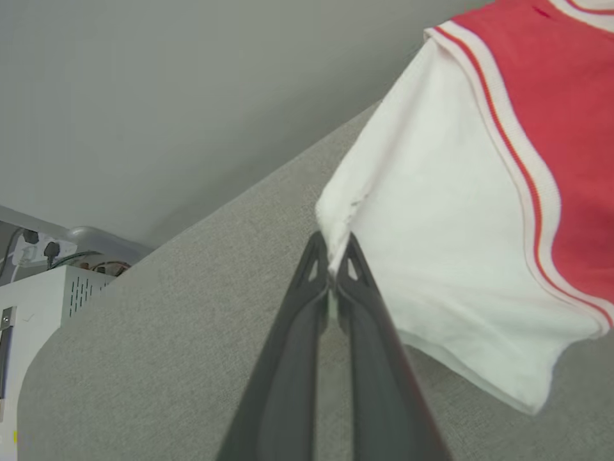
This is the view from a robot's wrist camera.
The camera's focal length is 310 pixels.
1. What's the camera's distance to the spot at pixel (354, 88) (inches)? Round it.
Approx. 19 inches.
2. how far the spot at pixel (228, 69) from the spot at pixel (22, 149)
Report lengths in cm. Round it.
Approx. 26 centimetres.
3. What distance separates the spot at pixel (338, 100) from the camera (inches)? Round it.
Approx. 19 inches.
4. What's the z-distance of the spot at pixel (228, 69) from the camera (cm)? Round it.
Approx. 38 centimetres.
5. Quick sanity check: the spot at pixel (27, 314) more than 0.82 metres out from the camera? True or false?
False.
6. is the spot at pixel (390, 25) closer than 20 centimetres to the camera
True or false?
False.
